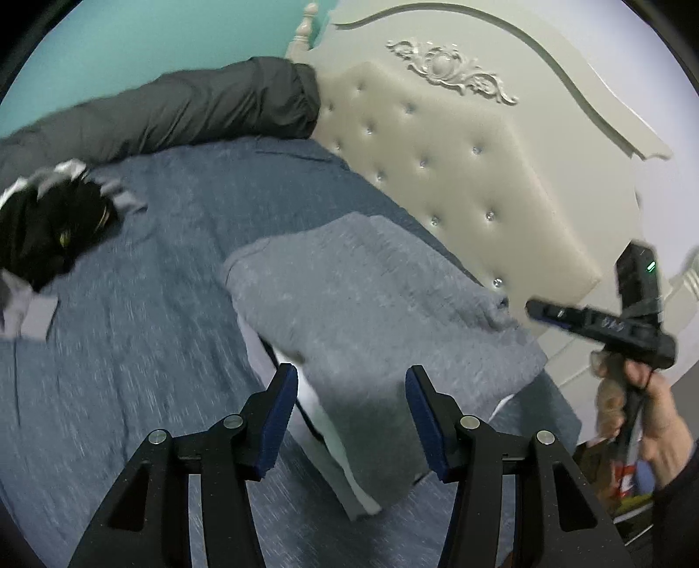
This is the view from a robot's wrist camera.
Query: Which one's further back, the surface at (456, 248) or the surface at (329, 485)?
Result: The surface at (456, 248).
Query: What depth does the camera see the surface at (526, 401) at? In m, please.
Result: 0.361m.
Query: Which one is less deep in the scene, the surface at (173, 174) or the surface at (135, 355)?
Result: The surface at (135, 355).
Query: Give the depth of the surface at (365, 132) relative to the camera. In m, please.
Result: 0.537m.
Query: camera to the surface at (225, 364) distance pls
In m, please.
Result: 0.298m.
